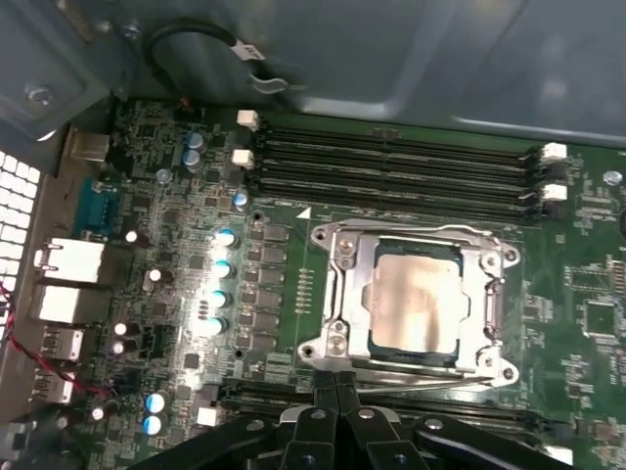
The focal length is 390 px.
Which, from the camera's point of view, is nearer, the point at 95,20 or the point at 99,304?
the point at 95,20

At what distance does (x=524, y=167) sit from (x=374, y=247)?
0.286ft

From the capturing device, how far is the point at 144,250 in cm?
18.8

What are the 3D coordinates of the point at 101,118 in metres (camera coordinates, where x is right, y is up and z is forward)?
(-0.103, 0.059, 0.189)

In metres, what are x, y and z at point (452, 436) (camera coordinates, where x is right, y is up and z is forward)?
(0.037, -0.052, 0.101)

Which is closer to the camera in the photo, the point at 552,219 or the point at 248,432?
the point at 248,432

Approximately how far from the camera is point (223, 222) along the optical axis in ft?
0.627

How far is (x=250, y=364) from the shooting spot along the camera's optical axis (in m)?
0.180

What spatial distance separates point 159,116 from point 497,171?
174 mm

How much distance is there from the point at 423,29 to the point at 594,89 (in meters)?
0.080

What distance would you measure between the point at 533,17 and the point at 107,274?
18.8cm

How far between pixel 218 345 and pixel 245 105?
12.1cm

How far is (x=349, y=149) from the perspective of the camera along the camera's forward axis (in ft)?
0.644

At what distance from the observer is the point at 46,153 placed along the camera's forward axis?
0.158m

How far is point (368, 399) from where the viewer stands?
17.2 centimetres

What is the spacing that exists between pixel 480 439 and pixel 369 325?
8.1 cm

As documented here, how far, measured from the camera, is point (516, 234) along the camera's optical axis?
0.192 meters

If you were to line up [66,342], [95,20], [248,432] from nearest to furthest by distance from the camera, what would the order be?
[248,432]
[95,20]
[66,342]

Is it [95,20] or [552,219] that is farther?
[552,219]

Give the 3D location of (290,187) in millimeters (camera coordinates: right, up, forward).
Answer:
(-10, 26, 193)

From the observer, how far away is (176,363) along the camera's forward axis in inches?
7.08

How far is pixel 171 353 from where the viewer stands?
180mm

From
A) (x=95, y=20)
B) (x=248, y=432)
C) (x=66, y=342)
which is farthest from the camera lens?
(x=66, y=342)
